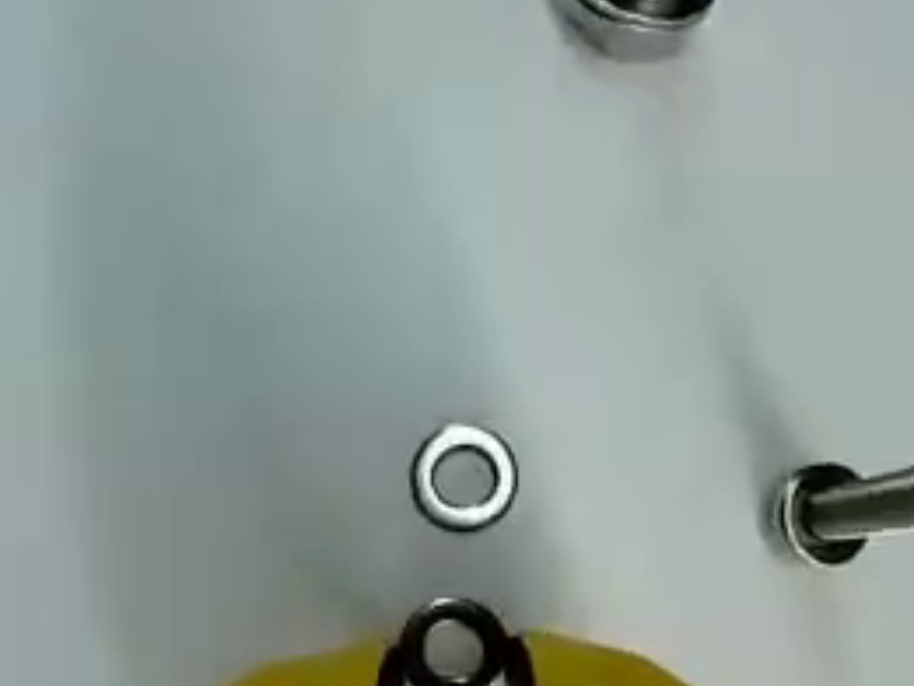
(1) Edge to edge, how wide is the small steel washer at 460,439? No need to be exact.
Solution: 0.02 m
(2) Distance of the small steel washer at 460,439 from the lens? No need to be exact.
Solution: 0.13 m
